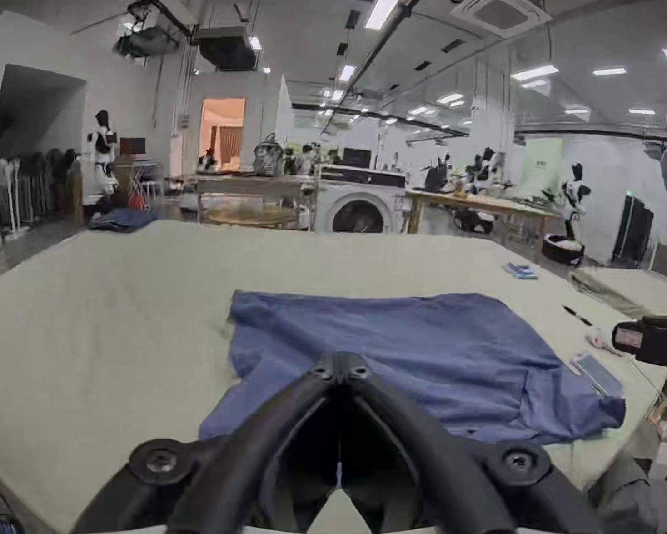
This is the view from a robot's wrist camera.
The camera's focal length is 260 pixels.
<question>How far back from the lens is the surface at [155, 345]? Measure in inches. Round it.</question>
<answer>15 inches</answer>
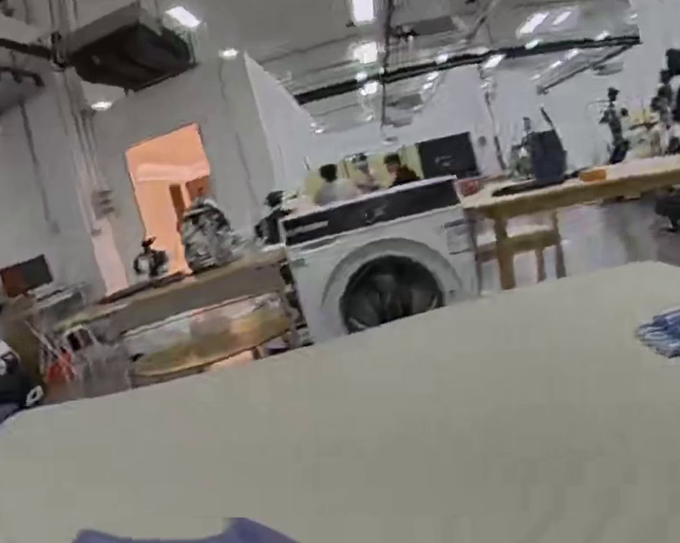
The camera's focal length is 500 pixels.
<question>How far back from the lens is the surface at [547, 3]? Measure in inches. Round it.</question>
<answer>310 inches</answer>
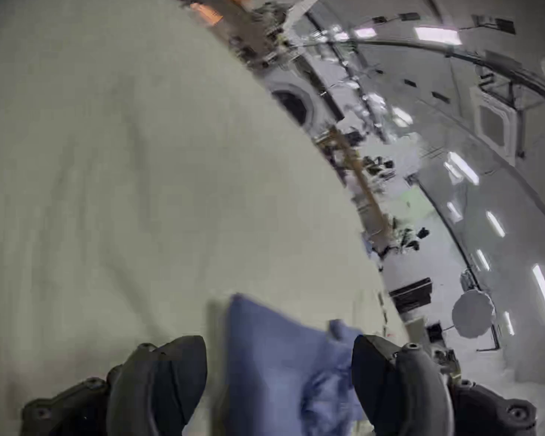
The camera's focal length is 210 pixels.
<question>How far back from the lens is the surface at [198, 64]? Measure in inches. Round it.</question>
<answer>13 inches</answer>
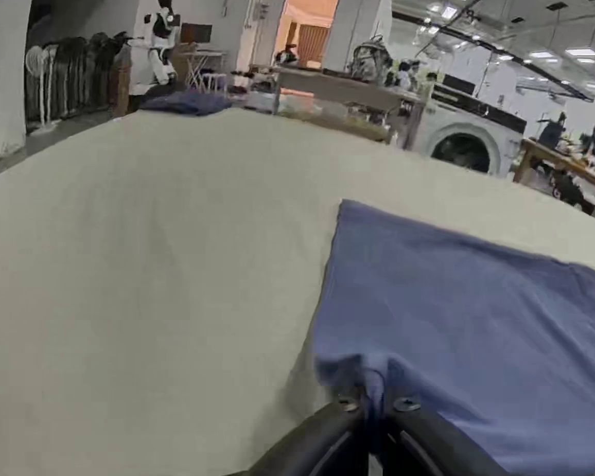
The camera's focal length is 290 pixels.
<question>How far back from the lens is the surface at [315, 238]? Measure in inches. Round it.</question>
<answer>17 inches</answer>
